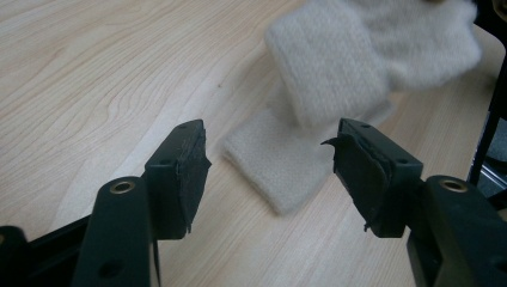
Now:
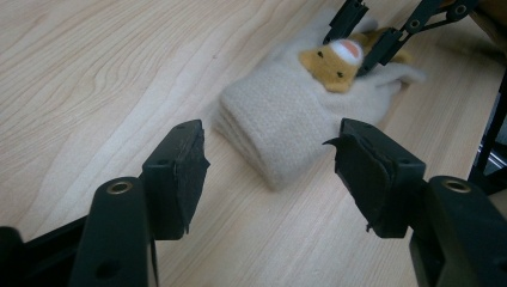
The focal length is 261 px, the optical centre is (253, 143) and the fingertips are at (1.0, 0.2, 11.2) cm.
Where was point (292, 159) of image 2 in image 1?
[294, 185]
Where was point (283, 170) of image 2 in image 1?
[286, 195]
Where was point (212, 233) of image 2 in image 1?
[218, 255]
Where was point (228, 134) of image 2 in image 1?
[236, 161]
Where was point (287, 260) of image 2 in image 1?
[289, 281]
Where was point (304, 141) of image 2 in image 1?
[306, 169]
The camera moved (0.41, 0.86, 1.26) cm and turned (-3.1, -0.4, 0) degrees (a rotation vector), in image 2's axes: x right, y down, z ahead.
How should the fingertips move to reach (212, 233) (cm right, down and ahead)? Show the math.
Match in image 1: (218, 255)
Lens distortion: small
With the camera's turn undone = (218, 255) rotated by (3.1, 0.4, 0) degrees = (221, 239)
Disparity in x = 221 - 212 = 9 px, too small to triangulate
Estimated depth ≈ 16.7 cm
Right of the camera = (x - centre x) · depth / focal length = (212 - 253) · 16.7 / 261 = -2.6 cm
Down from the camera = (y - centre y) · depth / focal length = (233 - 143) · 16.7 / 261 = 5.8 cm
From the fingertips = (right, down, depth) - fingertips = (-2.6, 5.8, 16.7) - (1.0, 0.2, 11.2) = (-3.6, 5.6, 5.5) cm
Between the fingers? no
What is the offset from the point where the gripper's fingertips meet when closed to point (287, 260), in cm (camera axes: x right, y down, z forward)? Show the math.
Match in image 1: (289, 281)
Lens distortion: small
With the camera's turn undone = (289, 281) rotated by (3.1, 0.4, 0) degrees = (290, 264)
Disparity in y = 264 - 260 = 4 px, too small to triangulate
Estimated depth ≈ 17.0 cm
Right of the camera = (x - centre x) · depth / focal length = (287 - 253) · 17.0 / 261 = 2.2 cm
Down from the camera = (y - centre y) · depth / focal length = (260 - 143) · 17.0 / 261 = 7.6 cm
From the fingertips = (right, down, depth) - fingertips = (2.2, 7.6, 17.0) - (1.0, 0.2, 11.2) = (1.2, 7.4, 5.8) cm
Between the fingers? no
